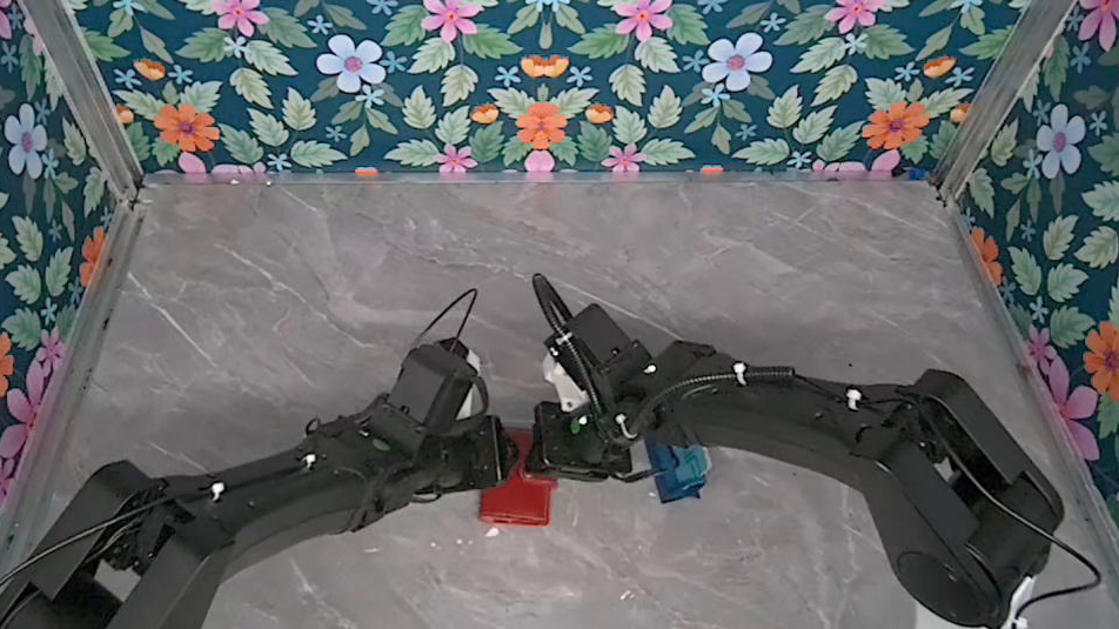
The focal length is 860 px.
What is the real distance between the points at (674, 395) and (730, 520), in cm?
32.3
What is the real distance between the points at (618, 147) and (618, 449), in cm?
54.7
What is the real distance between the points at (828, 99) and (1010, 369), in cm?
41.7
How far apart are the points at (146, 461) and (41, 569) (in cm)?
52.0
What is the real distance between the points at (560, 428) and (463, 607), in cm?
20.9
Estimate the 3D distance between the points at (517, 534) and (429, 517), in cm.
9.6
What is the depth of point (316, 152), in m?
1.238
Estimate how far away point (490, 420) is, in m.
0.819
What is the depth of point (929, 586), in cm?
52.2
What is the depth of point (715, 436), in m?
0.659
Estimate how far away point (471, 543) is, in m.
0.907
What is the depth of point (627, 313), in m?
1.087
